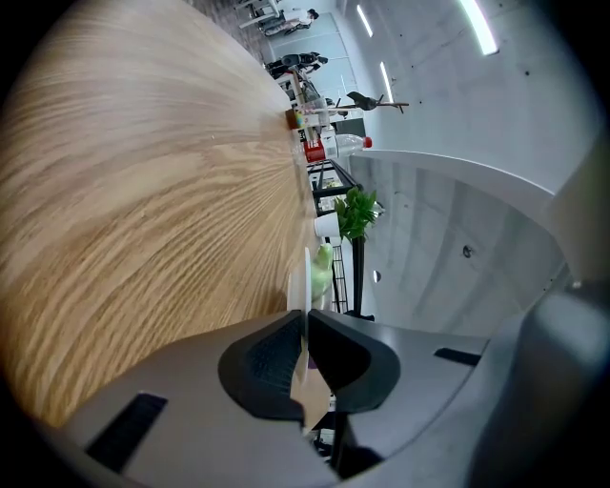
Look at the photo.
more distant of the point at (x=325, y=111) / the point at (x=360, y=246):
the point at (x=360, y=246)
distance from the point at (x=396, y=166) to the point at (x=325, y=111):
218.9 inches
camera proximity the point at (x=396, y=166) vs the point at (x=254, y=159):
the point at (x=254, y=159)
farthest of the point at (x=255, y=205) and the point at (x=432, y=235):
the point at (x=432, y=235)
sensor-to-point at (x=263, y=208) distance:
6.9 inches
